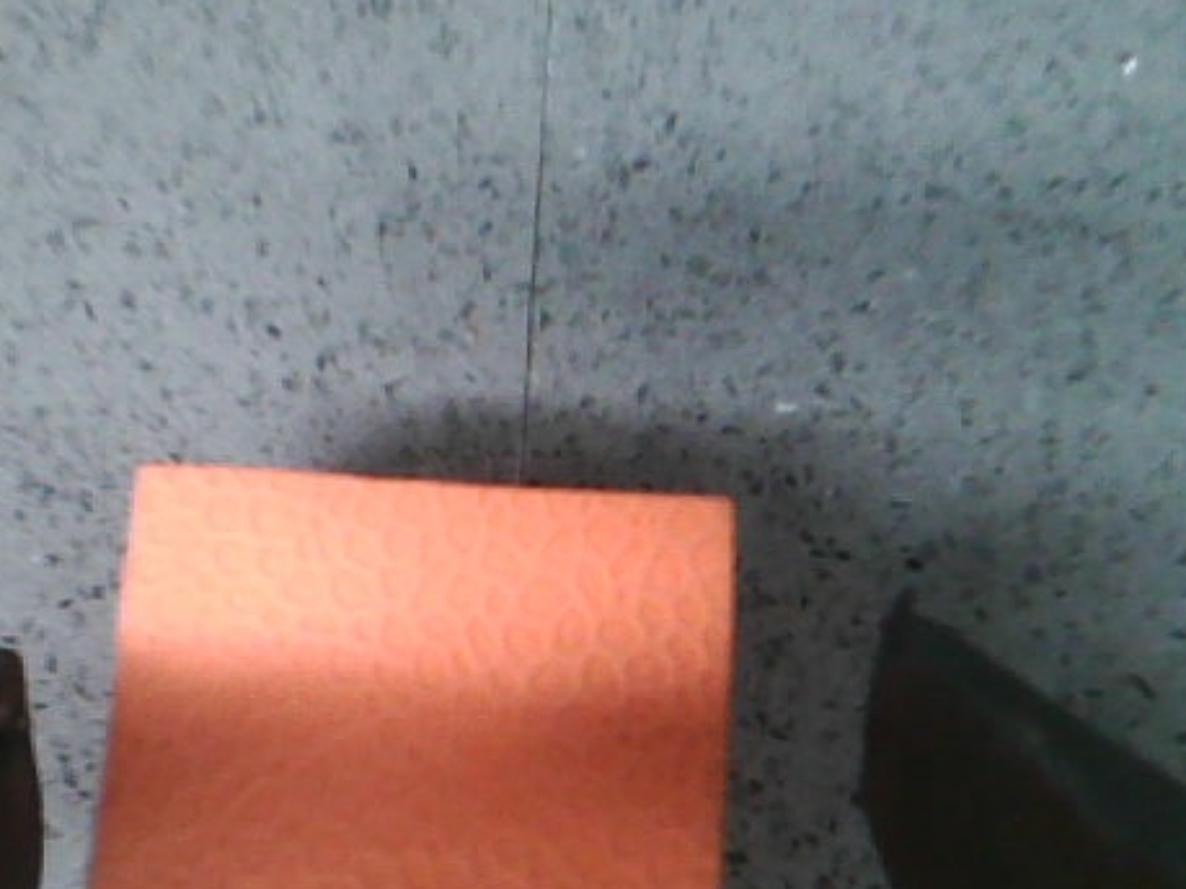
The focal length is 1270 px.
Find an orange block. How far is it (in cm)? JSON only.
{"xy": [417, 781], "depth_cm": 11.4}
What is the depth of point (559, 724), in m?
0.115
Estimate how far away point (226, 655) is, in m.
0.116
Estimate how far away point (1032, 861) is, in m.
0.088
